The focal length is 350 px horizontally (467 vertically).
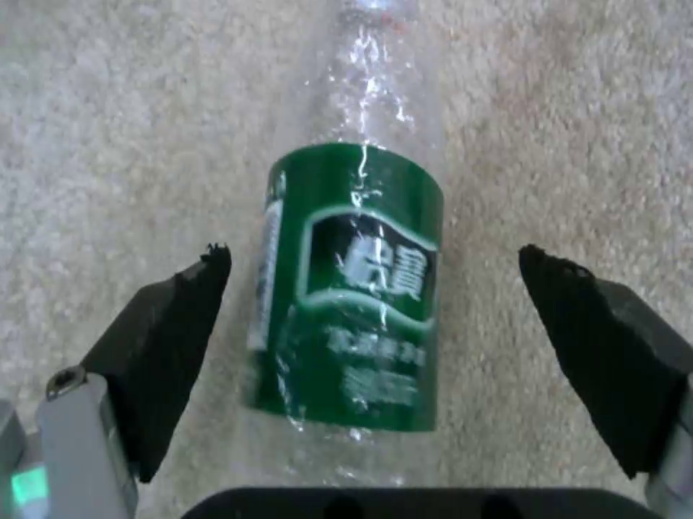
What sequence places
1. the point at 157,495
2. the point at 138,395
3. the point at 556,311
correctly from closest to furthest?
the point at 138,395 < the point at 556,311 < the point at 157,495

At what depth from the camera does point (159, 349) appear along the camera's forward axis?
82 millimetres

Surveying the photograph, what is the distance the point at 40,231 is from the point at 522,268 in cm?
19.1

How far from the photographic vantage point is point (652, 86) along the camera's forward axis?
0.159m

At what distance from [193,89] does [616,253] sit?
191 mm

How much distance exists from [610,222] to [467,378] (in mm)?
82

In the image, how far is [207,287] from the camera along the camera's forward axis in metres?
0.106

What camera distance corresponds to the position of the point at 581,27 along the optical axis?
0.533 feet

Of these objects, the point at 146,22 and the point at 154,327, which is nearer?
the point at 154,327

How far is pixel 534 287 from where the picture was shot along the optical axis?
11.6 centimetres

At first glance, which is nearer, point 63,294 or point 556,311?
point 556,311

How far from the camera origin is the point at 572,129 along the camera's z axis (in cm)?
15.6

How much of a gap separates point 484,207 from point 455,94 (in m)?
0.041

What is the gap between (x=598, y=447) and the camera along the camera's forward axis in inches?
5.50

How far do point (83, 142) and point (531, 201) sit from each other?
7.64 inches

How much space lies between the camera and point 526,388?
142mm

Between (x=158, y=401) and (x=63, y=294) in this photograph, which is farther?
(x=63, y=294)

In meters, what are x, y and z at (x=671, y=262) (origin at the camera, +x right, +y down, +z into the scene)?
(0.140, 0.001, 0.150)

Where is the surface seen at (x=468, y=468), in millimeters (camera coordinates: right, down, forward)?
(48, 62, 138)

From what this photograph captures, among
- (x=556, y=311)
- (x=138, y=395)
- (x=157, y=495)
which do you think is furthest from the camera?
(x=157, y=495)

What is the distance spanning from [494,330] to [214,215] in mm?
122

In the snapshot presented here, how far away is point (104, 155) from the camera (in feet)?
0.490

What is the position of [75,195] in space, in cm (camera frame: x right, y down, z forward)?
(-11.4, -2.0, 14.7)
